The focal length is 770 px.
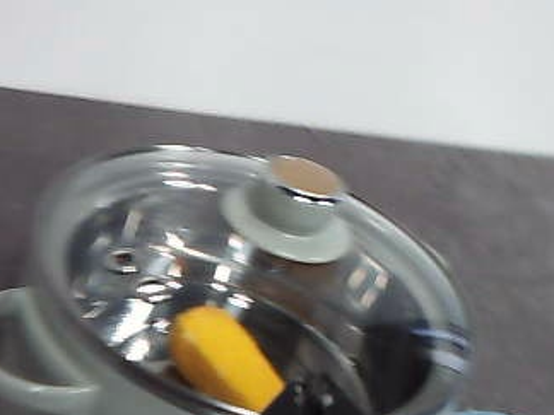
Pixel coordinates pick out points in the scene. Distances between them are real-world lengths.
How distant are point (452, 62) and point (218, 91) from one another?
31.5 cm

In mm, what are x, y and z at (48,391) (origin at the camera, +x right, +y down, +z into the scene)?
(-93, 75, 318)

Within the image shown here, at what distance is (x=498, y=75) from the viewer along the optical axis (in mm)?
1050

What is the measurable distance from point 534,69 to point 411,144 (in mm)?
209

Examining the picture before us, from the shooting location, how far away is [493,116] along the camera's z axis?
3.576 feet

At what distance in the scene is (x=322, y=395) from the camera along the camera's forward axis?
0.12 metres

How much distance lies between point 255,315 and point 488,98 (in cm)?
69.6

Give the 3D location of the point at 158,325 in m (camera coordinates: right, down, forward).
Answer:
(-0.070, 0.070, 0.461)

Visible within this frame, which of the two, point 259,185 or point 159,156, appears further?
point 159,156

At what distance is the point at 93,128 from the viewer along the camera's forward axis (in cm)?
79.0

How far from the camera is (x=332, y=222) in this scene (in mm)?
386

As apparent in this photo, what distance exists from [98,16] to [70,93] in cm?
9.1

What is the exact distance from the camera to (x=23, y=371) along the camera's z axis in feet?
1.19

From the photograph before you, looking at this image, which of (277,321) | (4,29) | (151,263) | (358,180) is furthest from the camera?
(358,180)

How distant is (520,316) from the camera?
727 mm

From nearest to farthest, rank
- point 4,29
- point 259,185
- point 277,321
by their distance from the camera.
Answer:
point 259,185 < point 277,321 < point 4,29

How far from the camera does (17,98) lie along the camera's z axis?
31.45 inches

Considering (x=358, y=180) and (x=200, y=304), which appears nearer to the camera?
(x=200, y=304)

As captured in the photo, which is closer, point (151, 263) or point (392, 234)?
point (151, 263)

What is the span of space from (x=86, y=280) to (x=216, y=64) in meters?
0.55

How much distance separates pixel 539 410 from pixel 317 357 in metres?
0.23

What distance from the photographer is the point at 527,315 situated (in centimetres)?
73.2

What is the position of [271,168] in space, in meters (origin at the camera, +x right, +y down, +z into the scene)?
(-0.003, -0.020, 0.387)
